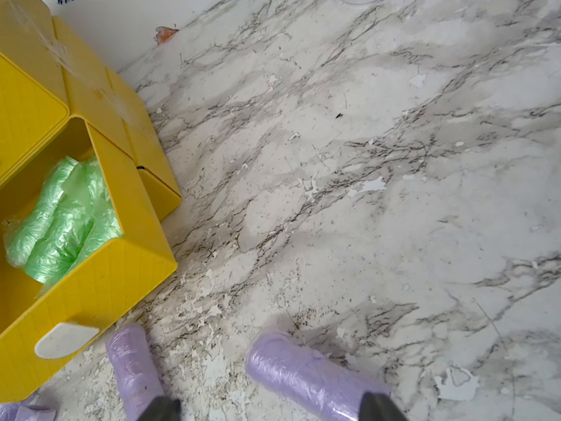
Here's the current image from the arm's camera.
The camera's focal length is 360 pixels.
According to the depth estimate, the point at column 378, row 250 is 29.5 centimeters from the camera.
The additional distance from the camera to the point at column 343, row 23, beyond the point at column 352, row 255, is 11.6 centimeters.
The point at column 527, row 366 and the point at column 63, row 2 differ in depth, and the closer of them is the point at column 527, row 366.
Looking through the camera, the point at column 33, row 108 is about 26.4 centimeters away.
